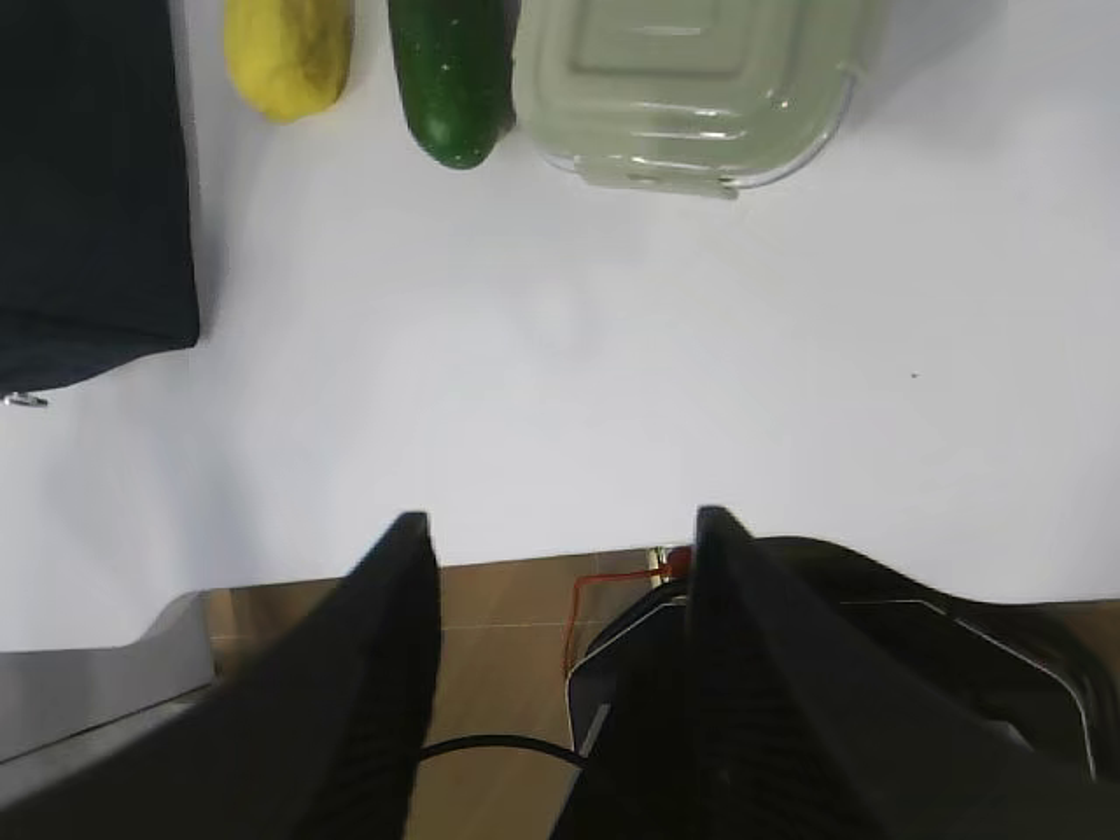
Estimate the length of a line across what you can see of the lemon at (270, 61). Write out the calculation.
Physical size ≈ 5.0 cm
Edges: (226, 61), (350, 61)
Apparent size = 350 - 226 = 124 px
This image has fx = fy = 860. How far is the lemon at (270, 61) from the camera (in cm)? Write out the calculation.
Distance = focal length * physical size / apparent size = 860 * 5.0 / 124 = 34.7 cm
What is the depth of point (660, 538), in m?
0.312
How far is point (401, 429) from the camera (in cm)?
37.0
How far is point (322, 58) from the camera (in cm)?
36.0
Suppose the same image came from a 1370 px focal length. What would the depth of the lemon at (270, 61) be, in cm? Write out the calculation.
Distance = focal length * physical size / apparent size = 1370 * 5.0 / 124 = 55.2 cm
